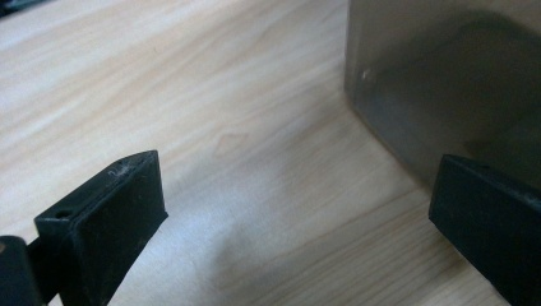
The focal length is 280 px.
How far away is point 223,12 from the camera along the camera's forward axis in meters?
0.195

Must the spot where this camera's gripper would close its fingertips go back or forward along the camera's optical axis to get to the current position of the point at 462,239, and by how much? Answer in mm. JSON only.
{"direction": "back", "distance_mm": 36}

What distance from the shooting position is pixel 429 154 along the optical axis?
0.395ft

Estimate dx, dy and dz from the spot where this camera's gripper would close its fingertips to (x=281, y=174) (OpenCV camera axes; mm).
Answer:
(-5, 4, 25)

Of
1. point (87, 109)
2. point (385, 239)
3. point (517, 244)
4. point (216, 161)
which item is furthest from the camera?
point (87, 109)

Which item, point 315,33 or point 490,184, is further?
point 315,33

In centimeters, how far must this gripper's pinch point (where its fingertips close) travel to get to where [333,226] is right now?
3.5

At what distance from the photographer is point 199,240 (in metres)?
0.127

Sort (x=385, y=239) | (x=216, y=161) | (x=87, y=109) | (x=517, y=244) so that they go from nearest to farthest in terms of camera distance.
1. (x=517, y=244)
2. (x=385, y=239)
3. (x=216, y=161)
4. (x=87, y=109)

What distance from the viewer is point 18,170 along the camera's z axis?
0.497 ft

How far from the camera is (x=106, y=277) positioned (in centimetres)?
6.3

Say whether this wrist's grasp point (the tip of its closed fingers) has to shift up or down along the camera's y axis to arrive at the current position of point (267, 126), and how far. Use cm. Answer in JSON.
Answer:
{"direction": "up", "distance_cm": 2.1}

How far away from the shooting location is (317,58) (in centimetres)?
16.9

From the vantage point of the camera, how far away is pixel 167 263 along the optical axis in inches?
4.87

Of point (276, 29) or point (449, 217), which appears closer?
point (449, 217)

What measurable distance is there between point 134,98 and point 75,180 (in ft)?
0.184

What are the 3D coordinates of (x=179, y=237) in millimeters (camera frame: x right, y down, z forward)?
(-42, 40, 128)

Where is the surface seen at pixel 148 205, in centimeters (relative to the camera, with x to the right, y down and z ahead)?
(-3.5, 1.5, 7.9)

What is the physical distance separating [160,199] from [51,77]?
16.0cm

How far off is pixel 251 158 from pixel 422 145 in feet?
0.270

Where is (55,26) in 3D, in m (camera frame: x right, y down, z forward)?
(-0.159, -0.094, 0.203)

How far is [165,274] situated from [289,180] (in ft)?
0.231

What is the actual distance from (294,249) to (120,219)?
0.077 meters

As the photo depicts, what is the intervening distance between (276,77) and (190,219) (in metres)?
0.094

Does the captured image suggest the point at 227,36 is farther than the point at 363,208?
Yes

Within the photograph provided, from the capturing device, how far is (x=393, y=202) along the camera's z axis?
127 millimetres

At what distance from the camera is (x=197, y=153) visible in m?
0.147
